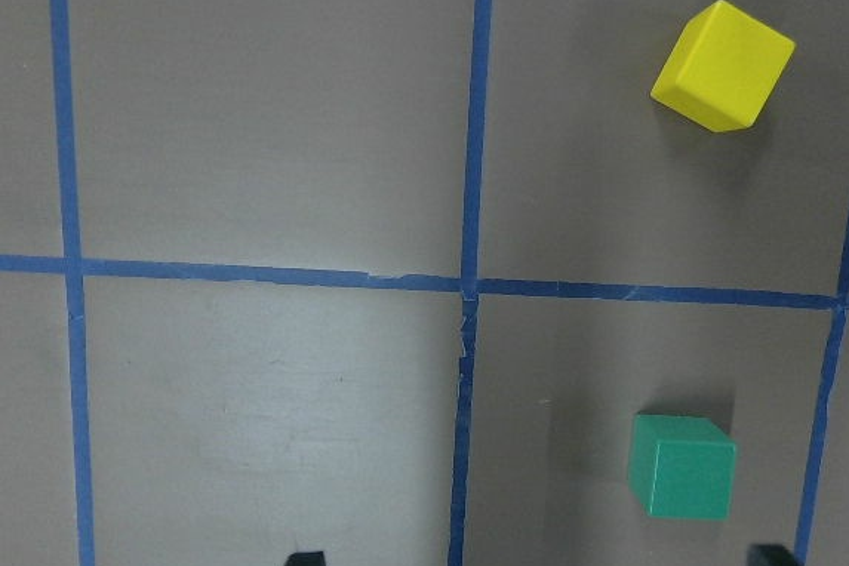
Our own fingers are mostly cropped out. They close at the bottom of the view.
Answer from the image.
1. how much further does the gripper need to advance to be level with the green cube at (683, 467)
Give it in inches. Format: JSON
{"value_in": 9.6}
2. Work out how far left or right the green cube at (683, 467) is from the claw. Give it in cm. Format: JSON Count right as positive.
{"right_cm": 10.8}
